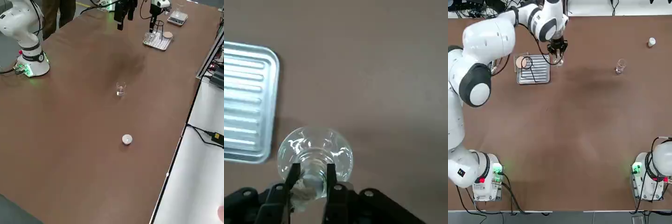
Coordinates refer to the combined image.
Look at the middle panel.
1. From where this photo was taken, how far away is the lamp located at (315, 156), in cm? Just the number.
16.6
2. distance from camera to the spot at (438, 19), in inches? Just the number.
12.6
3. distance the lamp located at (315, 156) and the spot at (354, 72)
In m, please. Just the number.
0.193
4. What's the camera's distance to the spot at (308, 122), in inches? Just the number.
12.5
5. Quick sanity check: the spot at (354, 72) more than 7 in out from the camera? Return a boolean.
True
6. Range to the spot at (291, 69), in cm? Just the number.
30.5
